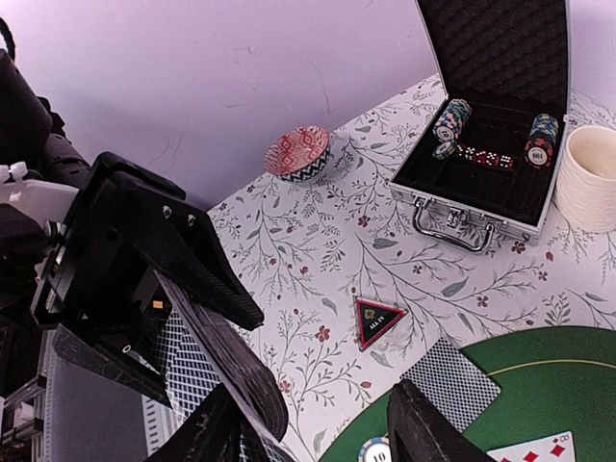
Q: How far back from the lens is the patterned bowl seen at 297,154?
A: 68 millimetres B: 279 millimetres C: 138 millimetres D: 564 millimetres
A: D: 564 millimetres
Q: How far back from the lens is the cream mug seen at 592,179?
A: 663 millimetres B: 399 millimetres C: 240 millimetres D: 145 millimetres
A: C: 240 millimetres
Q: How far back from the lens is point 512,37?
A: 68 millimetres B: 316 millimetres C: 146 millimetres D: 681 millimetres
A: B: 316 millimetres
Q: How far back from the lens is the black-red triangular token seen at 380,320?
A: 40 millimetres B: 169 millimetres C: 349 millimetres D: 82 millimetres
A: C: 349 millimetres
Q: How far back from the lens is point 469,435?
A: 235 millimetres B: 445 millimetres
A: A: 235 millimetres
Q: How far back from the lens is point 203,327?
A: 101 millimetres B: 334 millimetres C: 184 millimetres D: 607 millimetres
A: A: 101 millimetres
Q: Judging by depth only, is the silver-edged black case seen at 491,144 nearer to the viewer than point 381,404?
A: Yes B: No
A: B: No
